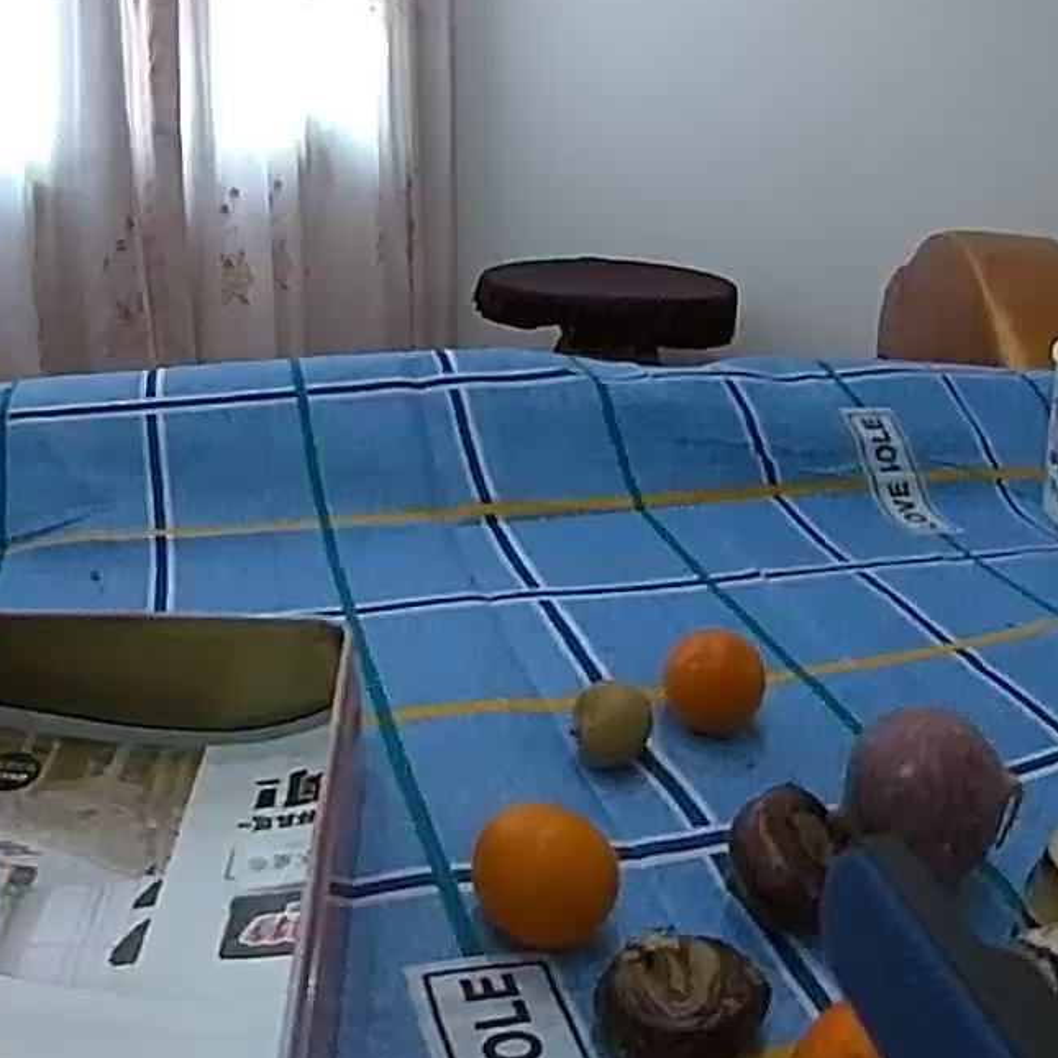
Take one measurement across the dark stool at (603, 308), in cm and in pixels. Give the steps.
Physical span ≈ 60.0 cm
Endpoints: (472, 296), (738, 321)
Span in pixels = √((738 − 472)² + (321 − 296)²) = 267 px
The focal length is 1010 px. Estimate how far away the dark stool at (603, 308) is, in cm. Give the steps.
Distance from the camera = focal length × physical span ÷ span in pixels = 1010 × 60.0 ÷ 267 = 227.0 cm
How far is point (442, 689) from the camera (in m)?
0.349
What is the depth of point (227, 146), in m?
1.705
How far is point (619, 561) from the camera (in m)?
0.440
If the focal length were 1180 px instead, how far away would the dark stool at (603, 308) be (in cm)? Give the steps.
Distance from the camera = focal length × physical span ÷ span in pixels = 1180 × 60.0 ÷ 267 = 265.2 cm
